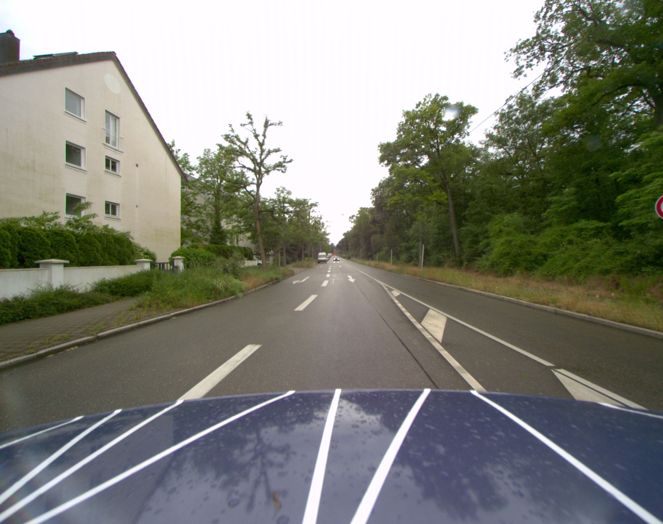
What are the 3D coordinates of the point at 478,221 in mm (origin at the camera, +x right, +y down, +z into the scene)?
(15097, -4184, 26345)

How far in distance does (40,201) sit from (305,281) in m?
13.4

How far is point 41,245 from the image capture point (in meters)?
8.36

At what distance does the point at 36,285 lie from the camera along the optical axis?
7.87m

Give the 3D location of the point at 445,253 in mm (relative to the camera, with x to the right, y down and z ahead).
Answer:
(13590, -1069, 30837)

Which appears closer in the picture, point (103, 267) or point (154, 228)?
point (103, 267)

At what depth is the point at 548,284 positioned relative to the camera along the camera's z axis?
1376cm

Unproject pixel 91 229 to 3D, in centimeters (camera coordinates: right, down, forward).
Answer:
(-932, -128, 1052)

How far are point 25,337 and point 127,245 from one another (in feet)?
22.0

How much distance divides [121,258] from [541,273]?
21323 mm

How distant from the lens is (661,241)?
31.0 feet

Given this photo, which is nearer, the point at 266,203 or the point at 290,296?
the point at 290,296

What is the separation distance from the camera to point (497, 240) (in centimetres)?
1910

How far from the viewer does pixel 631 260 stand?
1079cm

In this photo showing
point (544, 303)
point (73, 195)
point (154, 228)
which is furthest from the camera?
point (154, 228)

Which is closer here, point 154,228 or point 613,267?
point 613,267

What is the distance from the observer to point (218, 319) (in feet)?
24.0

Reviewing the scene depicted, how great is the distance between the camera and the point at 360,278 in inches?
723

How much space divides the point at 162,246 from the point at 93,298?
483 inches

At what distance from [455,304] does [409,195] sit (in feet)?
60.6

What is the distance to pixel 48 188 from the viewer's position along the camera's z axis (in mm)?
12878

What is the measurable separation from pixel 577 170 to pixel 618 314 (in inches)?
712

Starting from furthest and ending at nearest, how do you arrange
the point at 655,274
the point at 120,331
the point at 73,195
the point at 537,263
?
1. the point at 537,263
2. the point at 73,195
3. the point at 655,274
4. the point at 120,331
